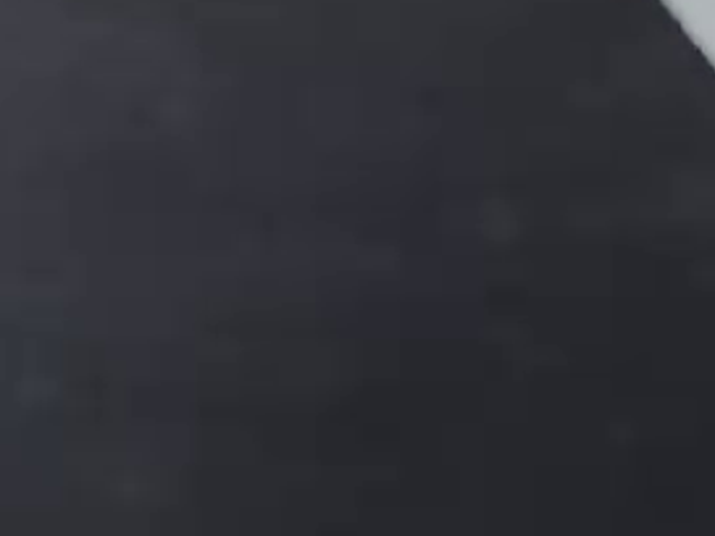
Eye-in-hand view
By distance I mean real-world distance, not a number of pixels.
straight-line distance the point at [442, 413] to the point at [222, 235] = 127 mm
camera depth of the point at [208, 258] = 508 mm
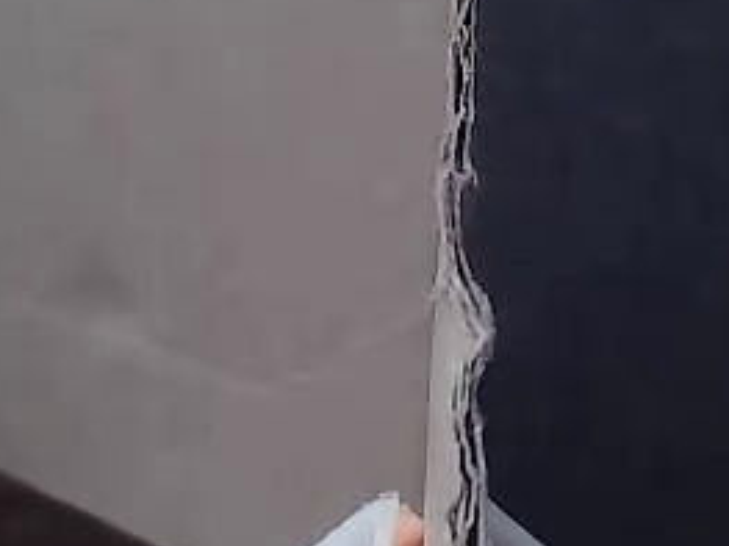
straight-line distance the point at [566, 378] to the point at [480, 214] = 39 mm
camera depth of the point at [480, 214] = 305 mm
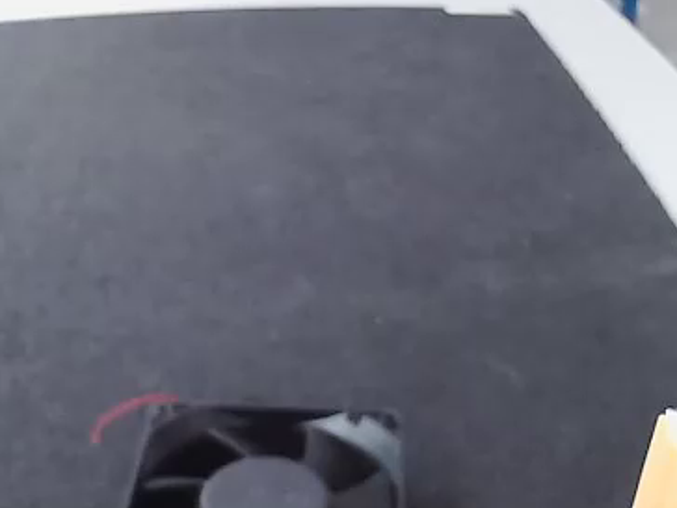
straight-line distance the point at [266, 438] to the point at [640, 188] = 351 mm
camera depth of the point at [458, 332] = 479 mm
